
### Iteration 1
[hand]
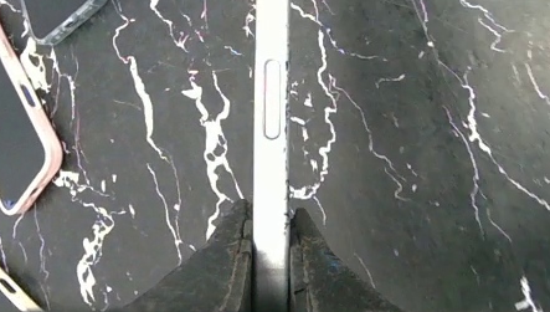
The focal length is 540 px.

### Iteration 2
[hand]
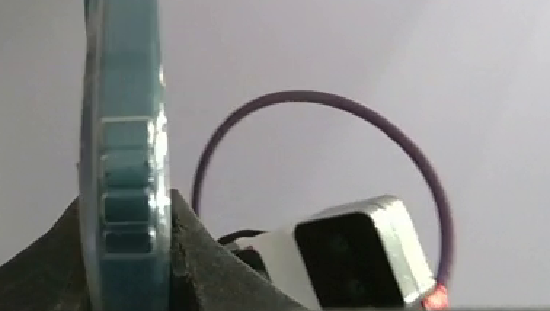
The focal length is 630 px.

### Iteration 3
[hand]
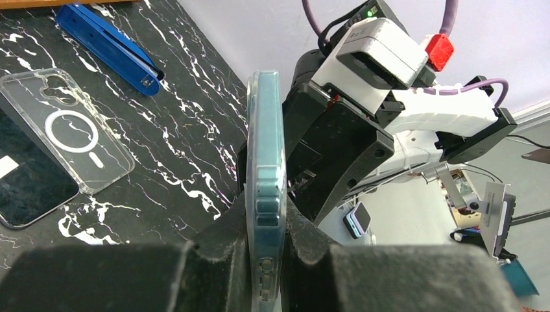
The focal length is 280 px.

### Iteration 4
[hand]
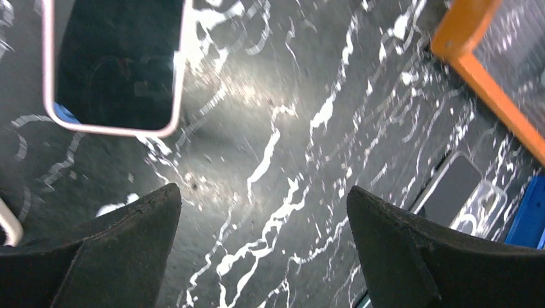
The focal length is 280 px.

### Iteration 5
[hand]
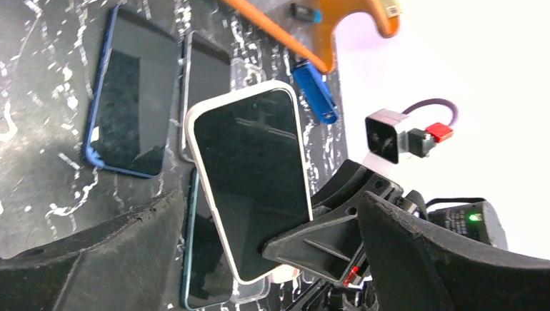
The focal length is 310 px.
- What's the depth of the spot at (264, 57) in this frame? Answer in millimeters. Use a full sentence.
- The spot at (264, 57) has a depth from the camera of 486 mm.
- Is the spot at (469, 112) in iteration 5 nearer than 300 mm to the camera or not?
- Nope
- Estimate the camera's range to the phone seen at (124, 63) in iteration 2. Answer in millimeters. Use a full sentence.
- The phone seen at (124, 63) in iteration 2 is at a depth of 91 mm.
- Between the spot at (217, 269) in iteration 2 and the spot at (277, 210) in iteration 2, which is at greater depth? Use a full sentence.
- Of the spot at (217, 269) in iteration 2 and the spot at (277, 210) in iteration 2, the more remote from the camera is the spot at (277, 210) in iteration 2.
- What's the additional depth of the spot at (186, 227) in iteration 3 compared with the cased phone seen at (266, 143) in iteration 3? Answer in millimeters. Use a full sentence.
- Subtracting the depth of the cased phone seen at (266, 143) in iteration 3 from that of the spot at (186, 227) in iteration 3 gives 320 mm.
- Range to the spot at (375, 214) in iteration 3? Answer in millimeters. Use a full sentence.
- Looking through the camera, the spot at (375, 214) in iteration 3 is about 2673 mm away.
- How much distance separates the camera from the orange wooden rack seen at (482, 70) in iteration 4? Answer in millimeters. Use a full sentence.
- From the lens, the orange wooden rack seen at (482, 70) in iteration 4 is about 278 mm away.
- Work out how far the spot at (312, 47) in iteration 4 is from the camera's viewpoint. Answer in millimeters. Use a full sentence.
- The depth of the spot at (312, 47) in iteration 4 is 227 mm.
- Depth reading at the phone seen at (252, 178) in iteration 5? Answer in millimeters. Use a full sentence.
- The range from the camera to the phone seen at (252, 178) in iteration 5 is 208 mm.
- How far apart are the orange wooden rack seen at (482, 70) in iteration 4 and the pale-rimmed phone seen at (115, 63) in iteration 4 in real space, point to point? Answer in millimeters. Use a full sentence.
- Going straight from the orange wooden rack seen at (482, 70) in iteration 4 to the pale-rimmed phone seen at (115, 63) in iteration 4 covers 332 mm.
